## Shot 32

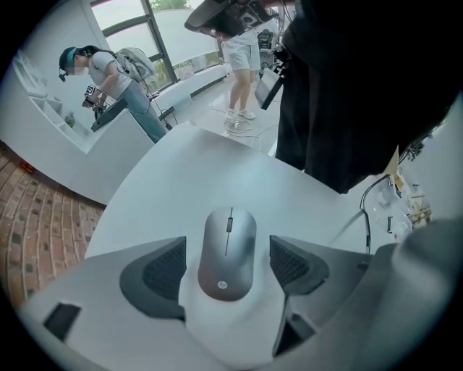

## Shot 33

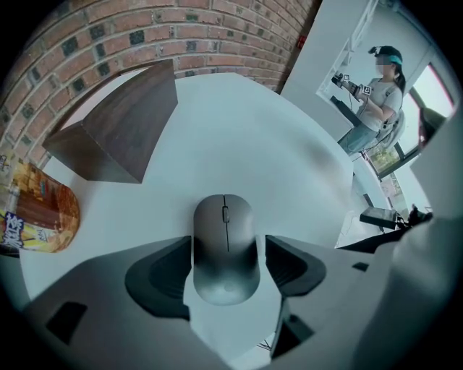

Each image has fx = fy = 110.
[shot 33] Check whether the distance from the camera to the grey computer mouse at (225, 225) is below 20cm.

Yes.

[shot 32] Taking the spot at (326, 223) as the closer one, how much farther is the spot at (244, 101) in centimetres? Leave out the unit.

119.4

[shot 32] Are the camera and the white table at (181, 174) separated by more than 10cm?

Yes.

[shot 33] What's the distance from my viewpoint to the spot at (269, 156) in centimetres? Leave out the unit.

16.6

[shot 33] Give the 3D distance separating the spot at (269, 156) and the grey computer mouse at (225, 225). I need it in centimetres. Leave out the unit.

12.9

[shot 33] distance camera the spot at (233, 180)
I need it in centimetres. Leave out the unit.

13.7

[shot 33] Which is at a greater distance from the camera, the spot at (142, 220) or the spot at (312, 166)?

spot at (312, 166)

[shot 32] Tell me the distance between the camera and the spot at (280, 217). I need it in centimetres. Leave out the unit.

13.1

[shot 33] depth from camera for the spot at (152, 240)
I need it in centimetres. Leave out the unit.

9.3

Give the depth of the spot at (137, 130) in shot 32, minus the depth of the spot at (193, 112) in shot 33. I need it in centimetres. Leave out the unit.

37.0

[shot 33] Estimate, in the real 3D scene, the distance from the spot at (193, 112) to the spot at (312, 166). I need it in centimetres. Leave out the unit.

25.1

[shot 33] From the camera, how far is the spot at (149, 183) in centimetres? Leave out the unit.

11.6

